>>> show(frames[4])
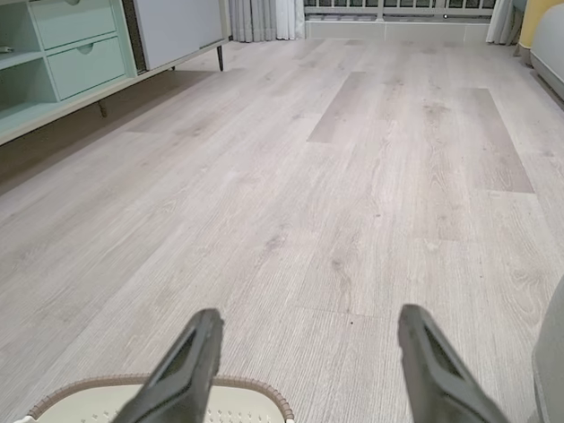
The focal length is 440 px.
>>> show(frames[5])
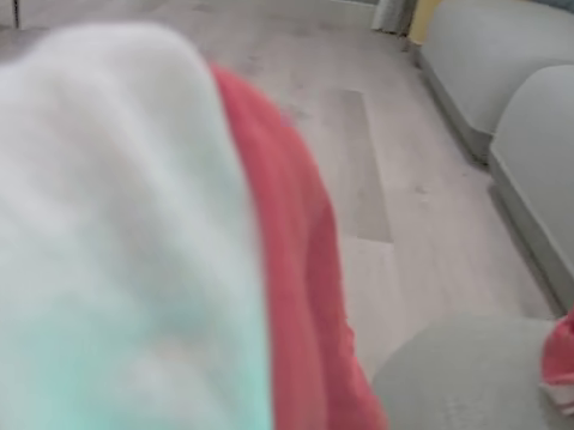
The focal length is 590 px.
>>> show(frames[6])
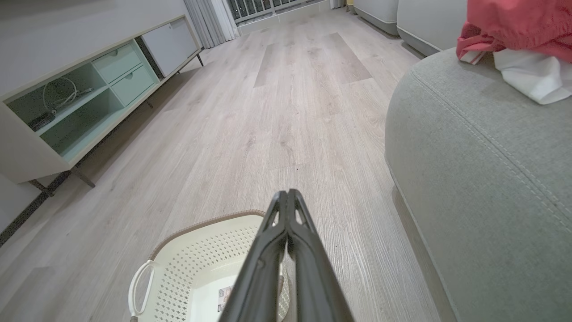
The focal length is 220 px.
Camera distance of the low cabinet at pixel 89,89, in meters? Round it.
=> roughly 1.31 meters
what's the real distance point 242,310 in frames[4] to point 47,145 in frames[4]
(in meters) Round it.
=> roughly 1.35 meters
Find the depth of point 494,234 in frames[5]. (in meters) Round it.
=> roughly 1.51 meters
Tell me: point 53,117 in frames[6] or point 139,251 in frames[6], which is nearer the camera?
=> point 139,251 in frames[6]
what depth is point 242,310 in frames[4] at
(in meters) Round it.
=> roughly 0.87 meters
